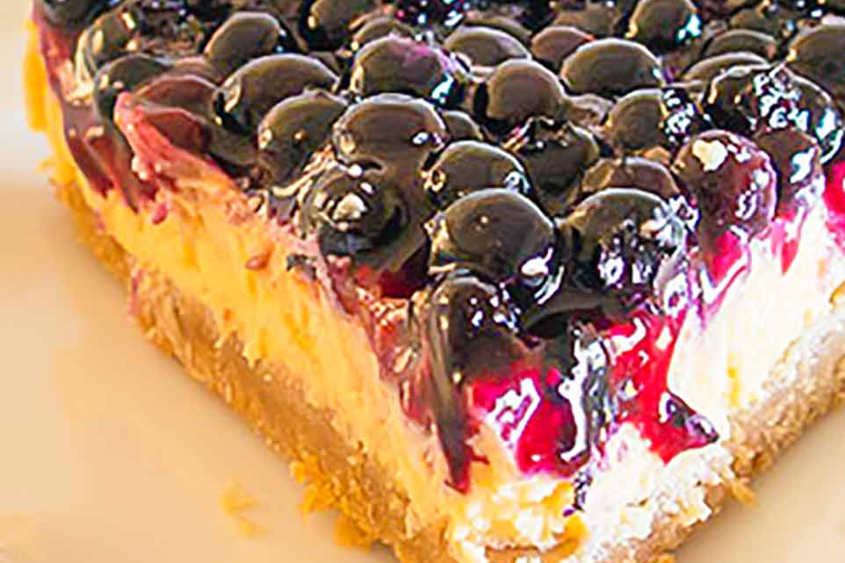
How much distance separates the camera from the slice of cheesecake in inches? It's roughly 12.8 inches from the lens.
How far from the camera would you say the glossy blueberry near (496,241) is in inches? The camera is 12.3 inches from the glossy blueberry near (496,241).
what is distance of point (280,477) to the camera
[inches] Point (280,477) sits about 13.8 inches away.
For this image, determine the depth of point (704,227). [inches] Around 13.0 inches.
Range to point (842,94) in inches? Approximately 14.0 inches.
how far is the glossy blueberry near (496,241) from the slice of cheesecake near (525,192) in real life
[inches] Approximately 0.5 inches.
